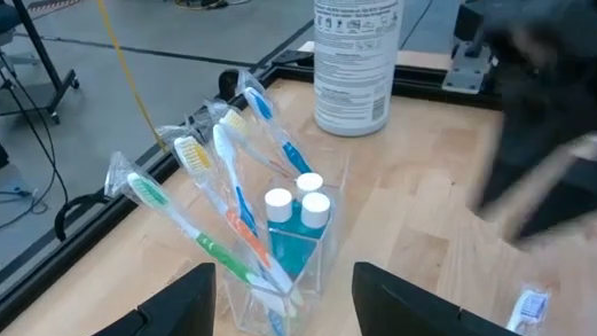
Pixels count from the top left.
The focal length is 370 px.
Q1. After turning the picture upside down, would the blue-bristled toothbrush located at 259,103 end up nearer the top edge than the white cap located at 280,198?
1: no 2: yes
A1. 1

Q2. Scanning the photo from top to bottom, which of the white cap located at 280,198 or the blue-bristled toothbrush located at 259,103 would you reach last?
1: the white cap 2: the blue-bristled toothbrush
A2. 1

